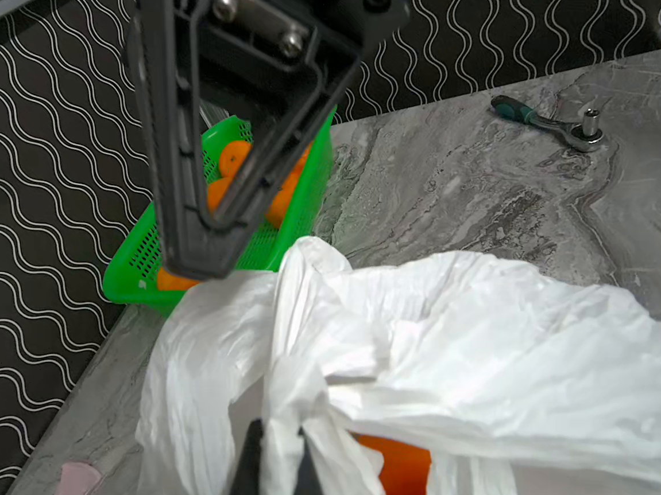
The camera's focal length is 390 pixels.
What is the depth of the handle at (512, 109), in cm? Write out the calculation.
Real size: about 6.2 cm
Edge pixels: (491, 99), (532, 119)
Apparent size = sqrt((532 - 491)^2 + (119 - 99)^2) = 46 px
Depth = focal length * real size / apparent size = 390 * 6.2 / 46 = 52.6 cm
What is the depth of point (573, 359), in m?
0.105
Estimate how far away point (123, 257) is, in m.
0.522
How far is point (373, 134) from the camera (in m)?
0.651
